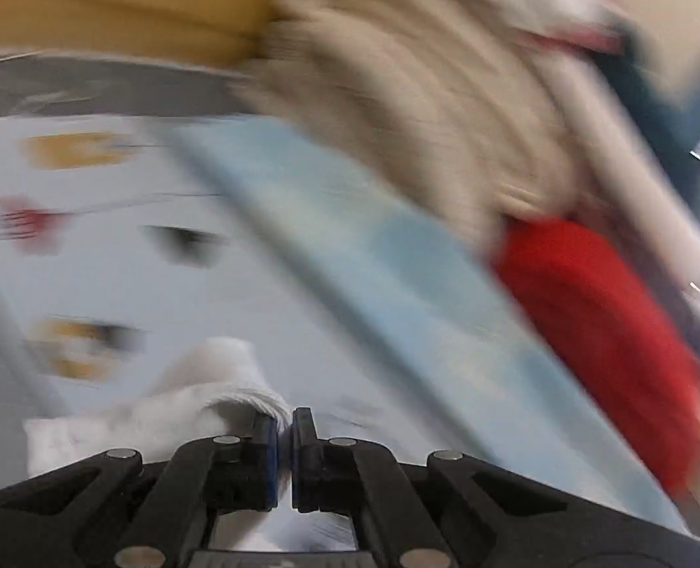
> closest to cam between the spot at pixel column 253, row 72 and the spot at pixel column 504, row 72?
the spot at pixel column 504, row 72
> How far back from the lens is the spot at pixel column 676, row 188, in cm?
about 79.3 cm
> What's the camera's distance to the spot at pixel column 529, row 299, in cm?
about 74.3 cm
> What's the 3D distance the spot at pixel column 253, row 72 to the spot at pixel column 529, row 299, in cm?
about 67.5 cm
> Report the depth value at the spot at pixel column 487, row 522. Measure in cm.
about 7.1 cm
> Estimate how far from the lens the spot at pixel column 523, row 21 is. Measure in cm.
about 72.4 cm
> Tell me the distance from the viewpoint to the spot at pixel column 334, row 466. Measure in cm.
about 10.5 cm
